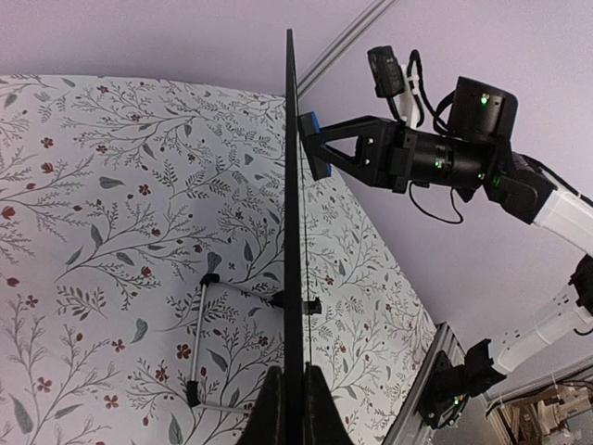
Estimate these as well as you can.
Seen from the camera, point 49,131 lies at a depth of 11.8 inches.
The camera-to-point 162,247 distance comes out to 13.4 inches.
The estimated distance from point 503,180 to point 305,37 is 21.9 inches.
